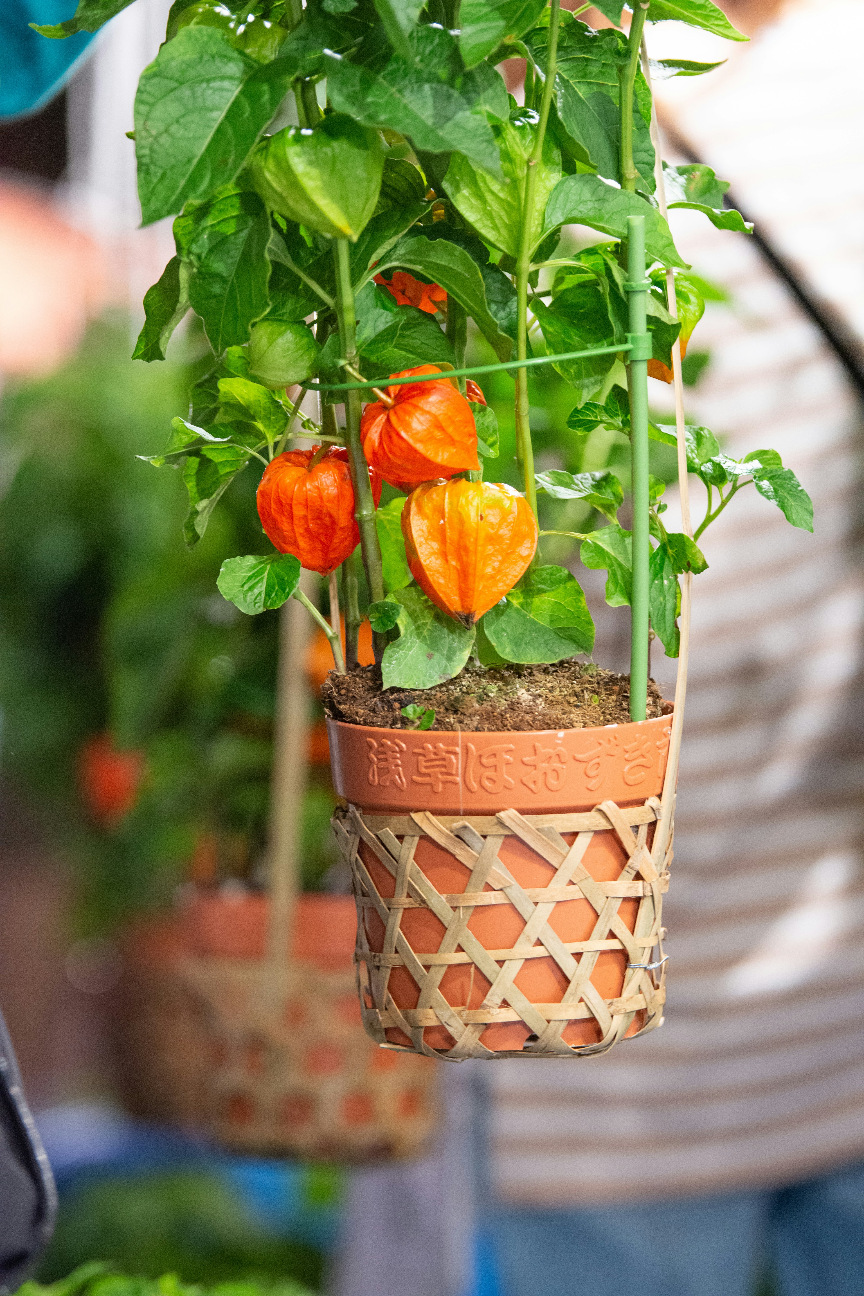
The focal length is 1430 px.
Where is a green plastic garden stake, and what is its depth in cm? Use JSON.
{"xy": [637, 469], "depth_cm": 62.3}
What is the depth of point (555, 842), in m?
0.609
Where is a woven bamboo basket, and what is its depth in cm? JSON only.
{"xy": [516, 870], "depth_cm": 61.1}
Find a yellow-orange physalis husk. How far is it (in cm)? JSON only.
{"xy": [468, 543], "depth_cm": 59.2}
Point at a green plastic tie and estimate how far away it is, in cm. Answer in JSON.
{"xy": [473, 368], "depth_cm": 57.1}
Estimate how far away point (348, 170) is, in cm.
55.1
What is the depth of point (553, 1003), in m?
0.619
